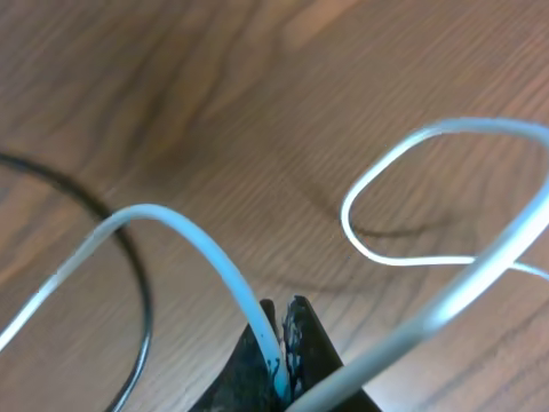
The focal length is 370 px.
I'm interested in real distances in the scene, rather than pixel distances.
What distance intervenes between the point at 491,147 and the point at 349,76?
0.105 metres

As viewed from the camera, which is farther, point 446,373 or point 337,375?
point 446,373

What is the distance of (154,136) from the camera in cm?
21.8

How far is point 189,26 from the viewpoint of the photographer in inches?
8.94

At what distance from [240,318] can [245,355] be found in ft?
0.492

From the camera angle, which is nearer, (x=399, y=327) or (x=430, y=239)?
(x=399, y=327)

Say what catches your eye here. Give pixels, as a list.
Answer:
- white cable (460,275)
- black strand (128,252)

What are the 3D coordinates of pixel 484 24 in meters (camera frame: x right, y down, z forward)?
(0.144, -0.124, 0.252)

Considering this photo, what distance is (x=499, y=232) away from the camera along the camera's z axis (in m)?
0.237

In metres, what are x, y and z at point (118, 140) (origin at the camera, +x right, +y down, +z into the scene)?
(-0.091, -0.038, 0.215)

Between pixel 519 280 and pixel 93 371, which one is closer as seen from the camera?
pixel 93 371

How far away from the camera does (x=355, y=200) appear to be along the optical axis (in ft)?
0.751

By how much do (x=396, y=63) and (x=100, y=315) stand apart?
237mm

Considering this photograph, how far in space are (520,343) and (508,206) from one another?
8.7cm

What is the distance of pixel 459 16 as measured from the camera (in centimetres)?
25.0

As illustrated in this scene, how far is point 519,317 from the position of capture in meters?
0.235

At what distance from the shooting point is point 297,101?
231mm

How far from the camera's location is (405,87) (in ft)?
0.789
